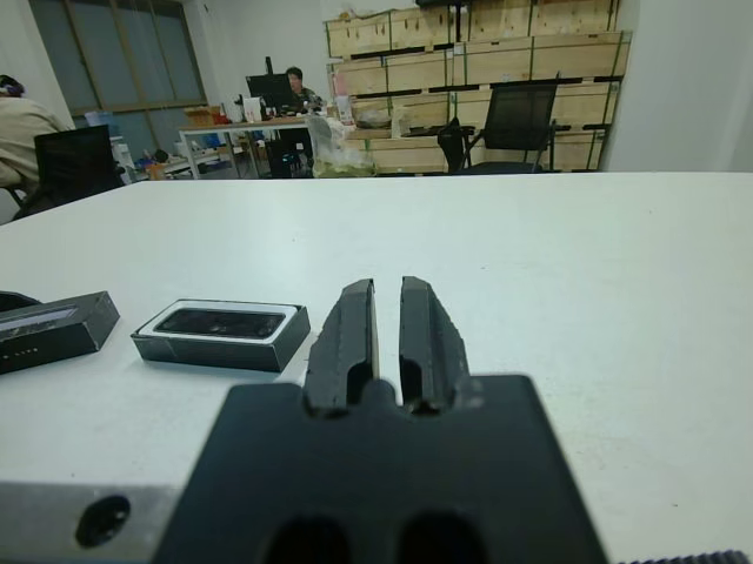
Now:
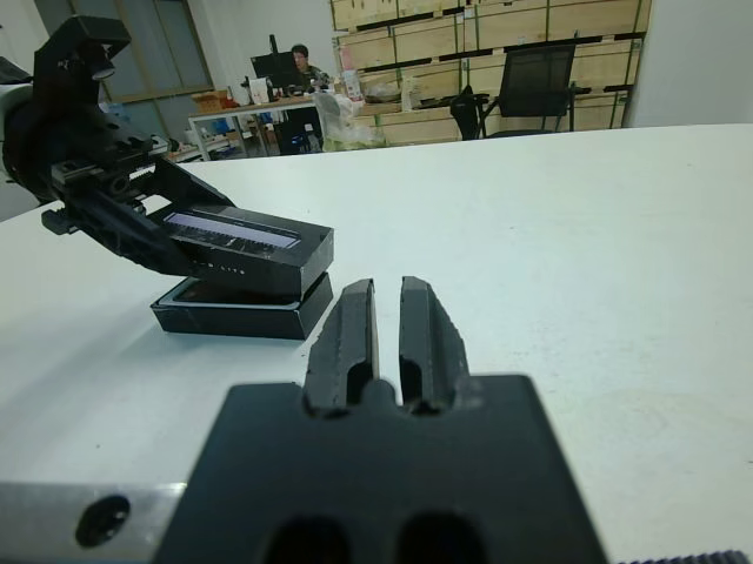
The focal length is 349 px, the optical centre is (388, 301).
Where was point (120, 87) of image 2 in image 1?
[112, 97]
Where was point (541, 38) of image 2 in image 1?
[525, 76]
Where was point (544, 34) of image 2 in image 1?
[527, 73]
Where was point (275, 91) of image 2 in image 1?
[269, 110]
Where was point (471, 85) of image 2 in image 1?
[458, 117]
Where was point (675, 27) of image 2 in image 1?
[651, 72]
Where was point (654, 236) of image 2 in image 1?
[611, 283]
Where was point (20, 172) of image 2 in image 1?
moved
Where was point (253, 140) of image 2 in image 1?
[243, 155]
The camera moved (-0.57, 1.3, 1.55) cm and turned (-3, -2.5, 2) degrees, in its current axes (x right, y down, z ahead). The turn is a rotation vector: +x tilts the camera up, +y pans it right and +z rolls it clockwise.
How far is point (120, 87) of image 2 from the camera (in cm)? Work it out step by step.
In image 1: (112, 97)
Lens distortion: small
Without the rotation = (112, 97) rotated by (3, 2.5, -2) degrees = (121, 89)
Shift in y = 89 - 87 = 2 px, too small to triangulate
Estimated depth ≈ 382.2 cm
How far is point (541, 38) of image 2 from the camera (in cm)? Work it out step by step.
In image 1: (525, 76)
Lens distortion: small
Without the rotation = (525, 76) rotated by (3, 2.5, -2) degrees = (540, 39)
Shift in x = 540 - 541 = -1 px, too small to triangulate
Estimated depth ≈ 230.0 cm
